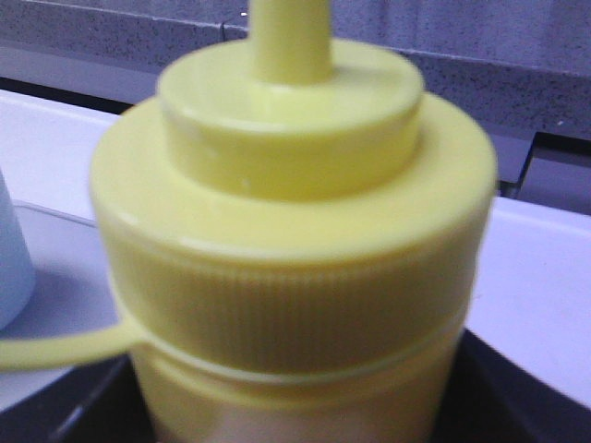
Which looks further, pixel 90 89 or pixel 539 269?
pixel 90 89

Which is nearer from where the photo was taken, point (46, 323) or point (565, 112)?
point (46, 323)

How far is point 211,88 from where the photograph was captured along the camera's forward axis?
61 mm

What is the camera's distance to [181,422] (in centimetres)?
6.6

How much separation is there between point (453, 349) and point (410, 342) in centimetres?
1.5

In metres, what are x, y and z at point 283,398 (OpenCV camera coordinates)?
(-0.001, 0.026, 0.063)

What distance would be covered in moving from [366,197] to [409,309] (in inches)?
0.66

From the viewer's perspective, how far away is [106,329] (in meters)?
0.07

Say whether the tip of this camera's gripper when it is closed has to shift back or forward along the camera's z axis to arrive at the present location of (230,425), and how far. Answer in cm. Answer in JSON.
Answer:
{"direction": "back", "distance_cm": 5.0}

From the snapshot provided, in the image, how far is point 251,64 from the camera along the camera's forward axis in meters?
0.06

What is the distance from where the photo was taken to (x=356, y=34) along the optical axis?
1.012ft

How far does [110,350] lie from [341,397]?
0.118 feet

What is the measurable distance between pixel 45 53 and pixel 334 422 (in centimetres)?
45.4

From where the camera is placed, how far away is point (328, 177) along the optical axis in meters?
0.06

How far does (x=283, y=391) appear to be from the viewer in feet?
0.20

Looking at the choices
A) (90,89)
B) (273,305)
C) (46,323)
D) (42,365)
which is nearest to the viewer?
(273,305)

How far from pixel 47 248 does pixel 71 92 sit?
0.26 m

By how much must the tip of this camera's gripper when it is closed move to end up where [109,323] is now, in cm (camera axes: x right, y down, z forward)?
(-8.3, 1.7, 8.3)

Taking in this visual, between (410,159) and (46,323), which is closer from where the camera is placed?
(410,159)

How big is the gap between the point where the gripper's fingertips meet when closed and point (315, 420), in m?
0.05

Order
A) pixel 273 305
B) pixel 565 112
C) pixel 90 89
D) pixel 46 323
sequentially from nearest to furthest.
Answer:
pixel 273 305, pixel 46 323, pixel 565 112, pixel 90 89

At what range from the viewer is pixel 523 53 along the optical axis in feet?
0.91

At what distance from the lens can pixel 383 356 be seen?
64 millimetres

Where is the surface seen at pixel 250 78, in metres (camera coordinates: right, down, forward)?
(-0.006, -0.018, 0.062)

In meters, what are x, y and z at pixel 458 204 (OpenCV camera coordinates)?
(0.024, -0.001, 0.065)

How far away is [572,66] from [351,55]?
25.1 cm

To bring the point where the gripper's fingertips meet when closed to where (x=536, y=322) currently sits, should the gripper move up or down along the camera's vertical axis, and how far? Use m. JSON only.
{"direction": "down", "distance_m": 0.027}
